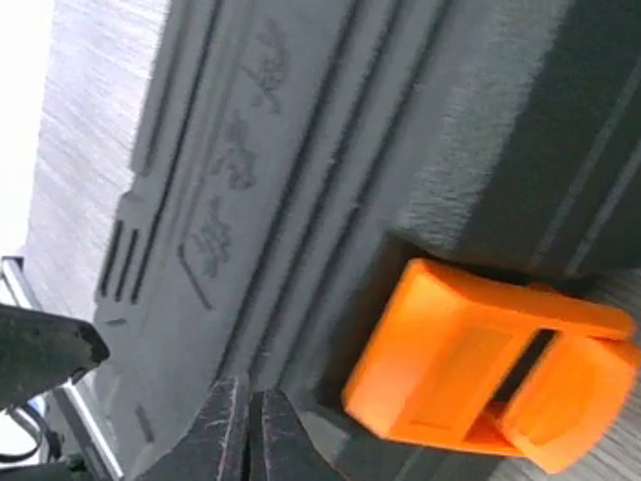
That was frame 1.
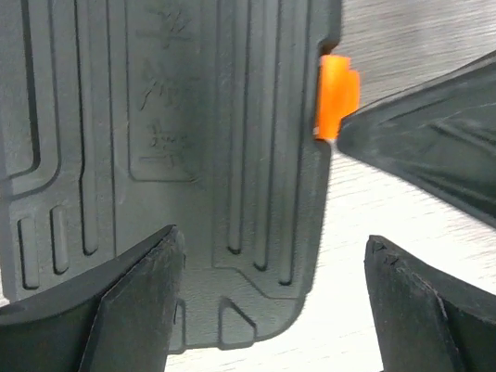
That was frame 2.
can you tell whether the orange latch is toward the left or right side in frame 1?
Right.
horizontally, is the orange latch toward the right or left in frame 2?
Right.
